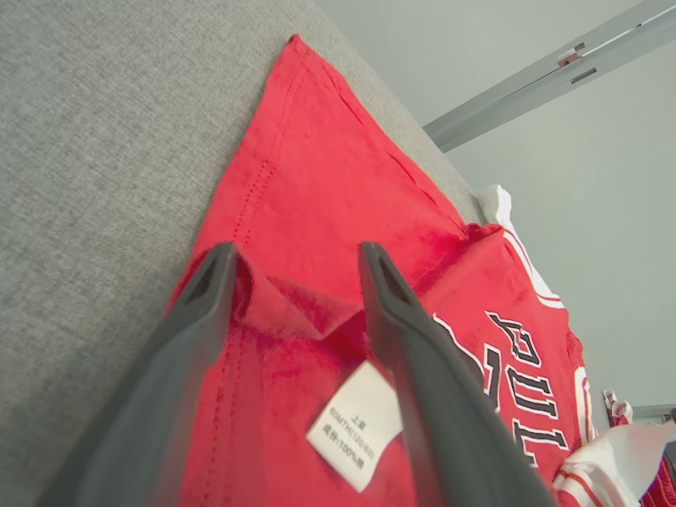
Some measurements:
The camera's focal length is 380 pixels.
A straight line from the spot at pixel [28, 419] to the jersey seen at [315, 183] would be thirteen centimetres long.
The jersey seen at [315, 183] has a depth from the camera of seventeen centimetres.
Comparing the spot at pixel [28, 419] with the spot at pixel [298, 195], the nearer to the camera is the spot at pixel [28, 419].
The picture puts the spot at pixel [396, 91] at a depth of sixty-five centimetres.
The spot at pixel [93, 230] has a depth from the camera of ten centimetres.
The range from the camera to the spot at pixel [202, 198] is thirteen centimetres.
The distance of the spot at pixel [93, 230] from the spot at pixel [396, 91] is about sixty-three centimetres.
